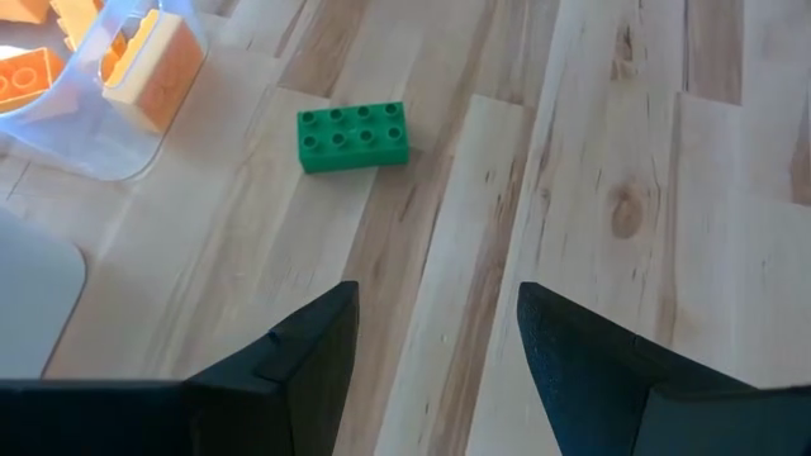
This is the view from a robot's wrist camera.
If a cloth were dragged sideways across the view toward the left, which would be the final one it met, the orange block @ (32, 69) or the green block @ (352, 137)?
the orange block

Setting something down next to the green block @ (352, 137) but not between the green block @ (352, 137) and the orange block @ (32, 69), which side of the green block @ (352, 137) should it go, right or left?
right

